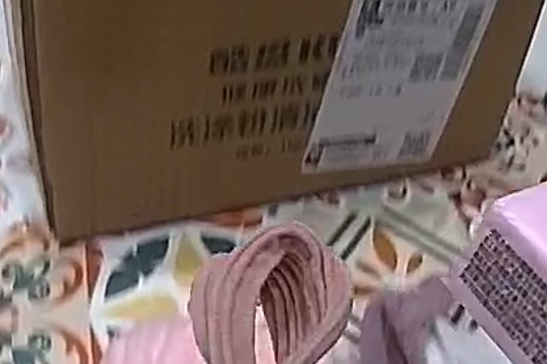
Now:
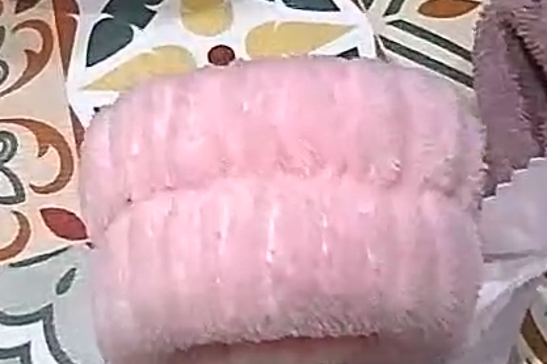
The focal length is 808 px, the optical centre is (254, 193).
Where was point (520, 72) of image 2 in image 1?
[387, 340]
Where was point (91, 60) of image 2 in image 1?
[107, 295]
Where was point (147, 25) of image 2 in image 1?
[149, 277]
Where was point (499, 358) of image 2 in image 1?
out of view
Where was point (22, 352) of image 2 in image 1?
out of view
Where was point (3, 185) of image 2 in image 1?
out of view
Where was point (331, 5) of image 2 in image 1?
hidden
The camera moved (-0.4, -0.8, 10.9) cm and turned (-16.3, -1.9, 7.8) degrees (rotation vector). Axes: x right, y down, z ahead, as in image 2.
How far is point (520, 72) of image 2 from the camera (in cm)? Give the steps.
Match in image 1: (387, 340)
Lens distortion: too large to triangulate
Depth ≈ 18.1 cm
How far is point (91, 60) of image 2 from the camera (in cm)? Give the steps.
Match in image 1: (107, 295)
Lens distortion: small
Corrected for the turn = (107, 295) rotated by (16.3, 1.9, -7.8) degrees = (134, 82)
Shift in x = 134 − 91 = 43 px
Pixels from centre = 134 − 254 = -120 px
Depth = (focal length × move right − pixels from centre × move ahead) ÷ shift = (808 × (-0.4) − (-120) × 10.9) ÷ 43 = (-323.2 − (-1308)) ÷ 43 = 984.8 ÷ 43 = 22.9 cm
